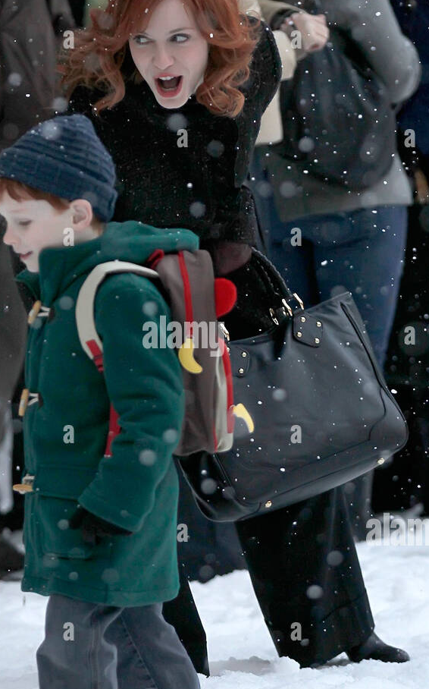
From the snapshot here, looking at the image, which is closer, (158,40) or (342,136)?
(158,40)

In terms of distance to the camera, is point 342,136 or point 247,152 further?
point 342,136

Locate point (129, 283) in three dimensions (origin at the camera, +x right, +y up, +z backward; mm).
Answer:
(-139, 100, -5602)

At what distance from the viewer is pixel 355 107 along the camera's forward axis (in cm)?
989

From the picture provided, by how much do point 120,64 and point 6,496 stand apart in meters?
4.38

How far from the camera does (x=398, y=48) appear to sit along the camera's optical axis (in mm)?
10044

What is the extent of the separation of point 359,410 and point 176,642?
4.26 feet

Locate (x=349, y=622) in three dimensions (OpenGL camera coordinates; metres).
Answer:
(0.31, -0.64, -7.90)

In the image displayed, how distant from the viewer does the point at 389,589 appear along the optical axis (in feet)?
30.9

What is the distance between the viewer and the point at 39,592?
5756 mm

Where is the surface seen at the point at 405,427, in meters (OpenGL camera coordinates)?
(0.42, -0.18, -7.50)

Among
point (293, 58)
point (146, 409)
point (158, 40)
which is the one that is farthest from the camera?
point (293, 58)

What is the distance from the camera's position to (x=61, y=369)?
18.7 feet

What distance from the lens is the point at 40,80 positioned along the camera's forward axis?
31.5ft

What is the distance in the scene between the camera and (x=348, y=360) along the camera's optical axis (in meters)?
7.46

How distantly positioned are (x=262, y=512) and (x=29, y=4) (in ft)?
8.89

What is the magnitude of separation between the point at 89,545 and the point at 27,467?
29 centimetres

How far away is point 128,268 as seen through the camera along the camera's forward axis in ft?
18.6

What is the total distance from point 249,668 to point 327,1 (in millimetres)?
2758

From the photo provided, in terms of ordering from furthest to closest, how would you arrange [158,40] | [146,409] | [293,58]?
[293,58] > [158,40] > [146,409]

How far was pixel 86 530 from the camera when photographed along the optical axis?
5.54 meters

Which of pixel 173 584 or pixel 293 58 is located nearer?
pixel 173 584

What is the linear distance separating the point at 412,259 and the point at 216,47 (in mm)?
4288
